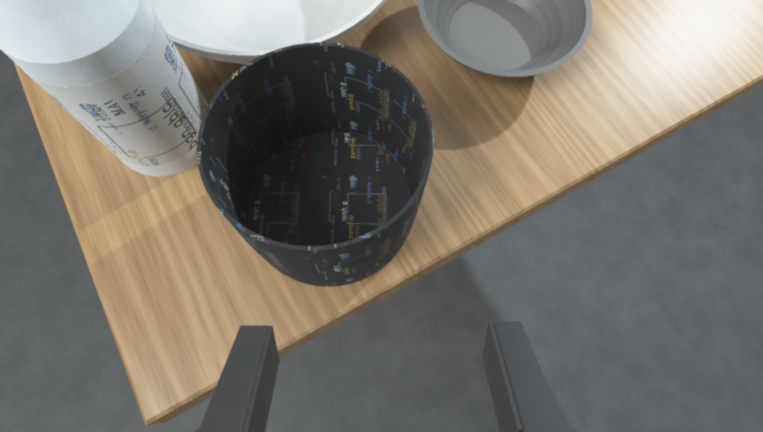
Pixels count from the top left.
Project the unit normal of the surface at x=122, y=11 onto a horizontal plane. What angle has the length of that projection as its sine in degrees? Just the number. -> 58
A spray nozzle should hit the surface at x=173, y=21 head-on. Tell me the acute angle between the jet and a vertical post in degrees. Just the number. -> 44
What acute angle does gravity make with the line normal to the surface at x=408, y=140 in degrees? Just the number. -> 89
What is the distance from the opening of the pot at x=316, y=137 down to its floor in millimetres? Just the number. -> 81
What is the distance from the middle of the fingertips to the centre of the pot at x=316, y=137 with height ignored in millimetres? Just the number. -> 101
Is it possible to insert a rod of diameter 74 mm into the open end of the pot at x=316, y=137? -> yes
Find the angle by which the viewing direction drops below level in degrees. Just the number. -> 69
